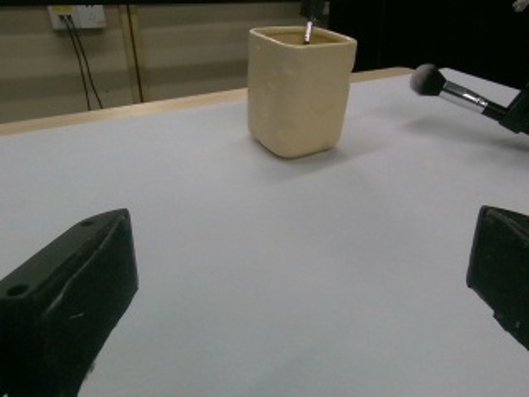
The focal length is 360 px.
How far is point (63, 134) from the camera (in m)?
0.382
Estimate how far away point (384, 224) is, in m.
0.280
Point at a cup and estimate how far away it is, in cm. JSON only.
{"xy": [300, 88], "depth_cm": 31.1}
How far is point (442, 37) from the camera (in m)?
1.198
